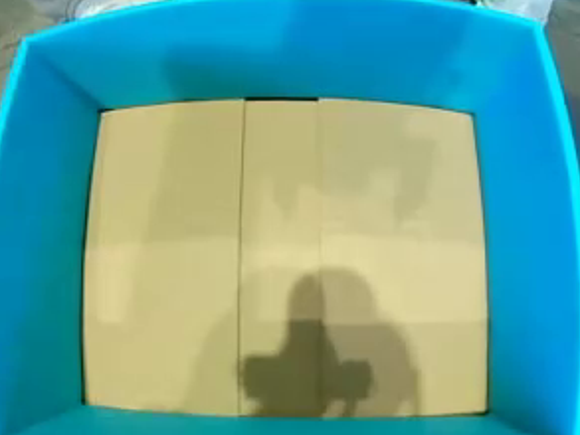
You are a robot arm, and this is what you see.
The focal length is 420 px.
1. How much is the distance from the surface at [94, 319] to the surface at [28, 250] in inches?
about 3.8 inches
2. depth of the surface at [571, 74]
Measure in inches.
about 51.0 inches
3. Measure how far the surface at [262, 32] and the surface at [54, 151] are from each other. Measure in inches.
about 7.3 inches
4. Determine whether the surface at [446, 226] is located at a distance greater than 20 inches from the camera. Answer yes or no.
no
